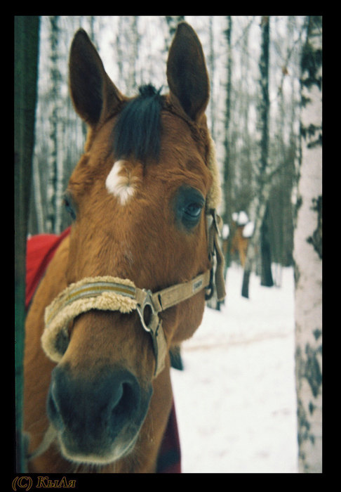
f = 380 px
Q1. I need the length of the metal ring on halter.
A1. around 6.7 centimeters

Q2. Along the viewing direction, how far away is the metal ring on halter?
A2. around 56.4 centimeters

